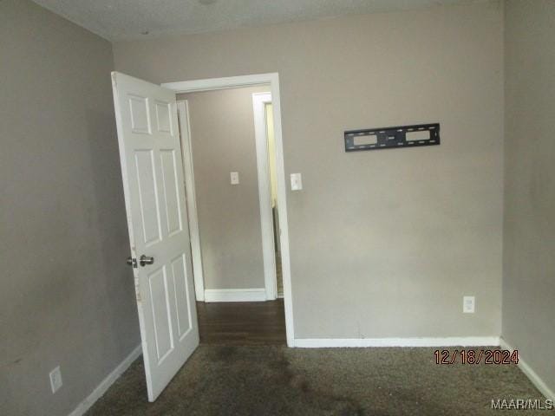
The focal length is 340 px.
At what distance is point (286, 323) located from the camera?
8.60 feet

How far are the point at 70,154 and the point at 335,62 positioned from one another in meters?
1.80

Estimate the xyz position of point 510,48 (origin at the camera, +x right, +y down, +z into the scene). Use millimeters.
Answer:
(1459, -997, 2145)

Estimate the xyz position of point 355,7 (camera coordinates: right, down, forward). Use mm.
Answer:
(496, -1282, 2186)

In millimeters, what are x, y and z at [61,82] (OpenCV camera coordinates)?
(-1272, -737, 2012)

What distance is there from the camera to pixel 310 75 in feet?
7.84

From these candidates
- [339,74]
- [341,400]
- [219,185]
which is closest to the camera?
[341,400]

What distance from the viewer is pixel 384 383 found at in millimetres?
2145

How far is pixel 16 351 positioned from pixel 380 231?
2.21 meters

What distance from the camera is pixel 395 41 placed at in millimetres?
2303

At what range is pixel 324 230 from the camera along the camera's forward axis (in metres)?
2.50

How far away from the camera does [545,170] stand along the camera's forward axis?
6.08ft

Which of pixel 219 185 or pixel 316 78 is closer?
pixel 316 78

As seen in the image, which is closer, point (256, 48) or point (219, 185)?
point (256, 48)

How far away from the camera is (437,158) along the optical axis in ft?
7.73

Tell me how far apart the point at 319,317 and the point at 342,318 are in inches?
6.9

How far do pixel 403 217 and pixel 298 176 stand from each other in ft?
2.63

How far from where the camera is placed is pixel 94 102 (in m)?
2.28

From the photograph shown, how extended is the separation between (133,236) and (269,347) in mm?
1379

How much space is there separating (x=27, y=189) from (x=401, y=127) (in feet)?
7.38

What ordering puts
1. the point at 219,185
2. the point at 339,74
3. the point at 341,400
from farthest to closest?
1. the point at 219,185
2. the point at 339,74
3. the point at 341,400

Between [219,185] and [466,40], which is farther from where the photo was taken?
[219,185]

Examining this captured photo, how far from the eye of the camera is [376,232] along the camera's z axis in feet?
8.08
